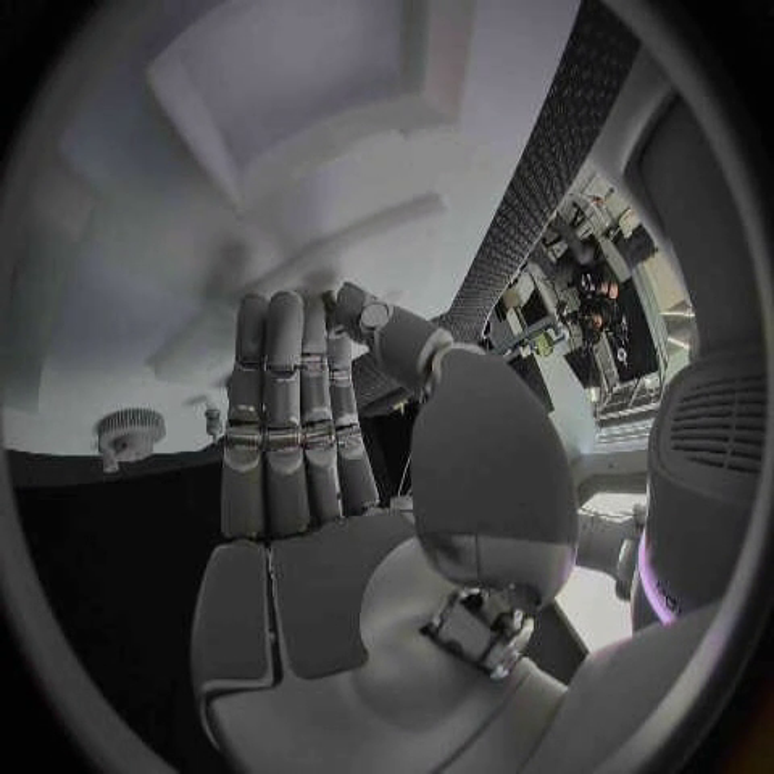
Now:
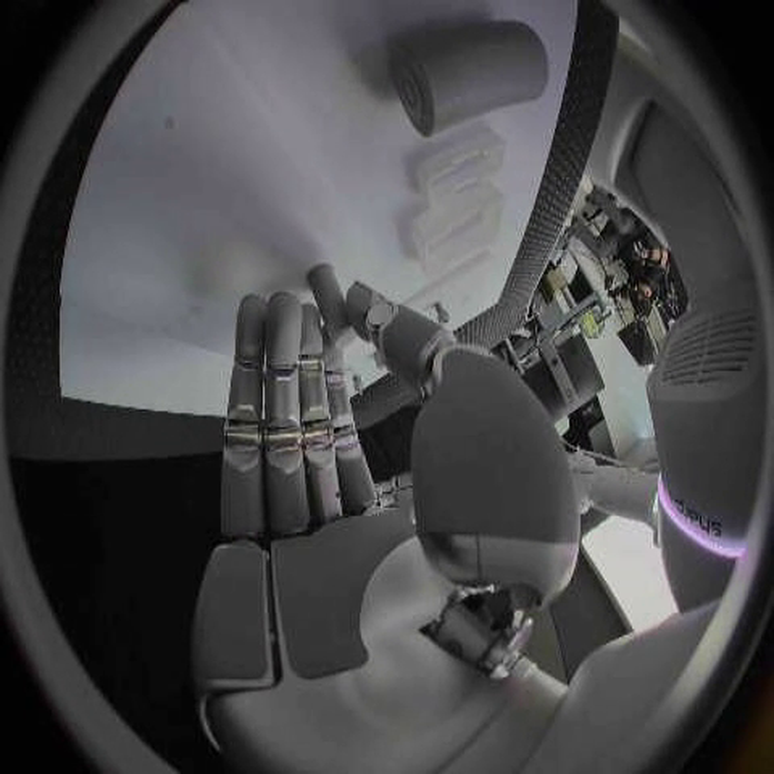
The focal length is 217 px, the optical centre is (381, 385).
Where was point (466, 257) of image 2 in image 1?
[386, 195]
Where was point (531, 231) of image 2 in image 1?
[514, 198]
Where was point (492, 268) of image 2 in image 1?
[444, 243]
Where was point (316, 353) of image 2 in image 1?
moved
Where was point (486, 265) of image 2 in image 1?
[431, 231]
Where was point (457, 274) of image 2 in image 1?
[365, 236]
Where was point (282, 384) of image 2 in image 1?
moved
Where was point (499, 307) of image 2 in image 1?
[449, 317]
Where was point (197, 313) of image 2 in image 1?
moved
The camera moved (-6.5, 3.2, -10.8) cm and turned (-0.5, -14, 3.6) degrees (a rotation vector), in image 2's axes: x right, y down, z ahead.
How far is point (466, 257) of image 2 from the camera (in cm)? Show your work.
Same point in image 1: (386, 195)
Lens distortion: too large to triangulate
Depth by eye ≈ 18.6 cm
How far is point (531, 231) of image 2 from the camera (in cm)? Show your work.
Same point in image 1: (514, 198)
Lens distortion: too large to triangulate
Depth by eye ≈ 20.0 cm
